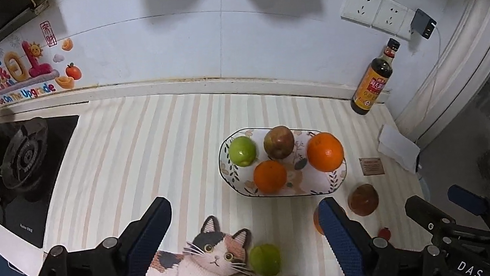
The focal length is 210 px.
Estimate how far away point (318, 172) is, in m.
0.43
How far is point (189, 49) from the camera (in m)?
0.45
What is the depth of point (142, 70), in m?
0.48
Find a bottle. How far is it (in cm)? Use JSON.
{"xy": [379, 71], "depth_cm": 43.1}
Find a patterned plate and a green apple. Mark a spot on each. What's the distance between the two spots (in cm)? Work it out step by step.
Patterned plate: at (305, 180), depth ~ 42.3 cm
Green apple: at (242, 153), depth ~ 39.7 cm
Gap across the image ~ 14.5 cm
Depth gap = 42.3 - 39.7 = 2.6 cm
Straight-line distance = sqrt(gap across the image**2 + depth gap**2) = sqrt(14.5**2 + 2.6**2) = 14.7 cm
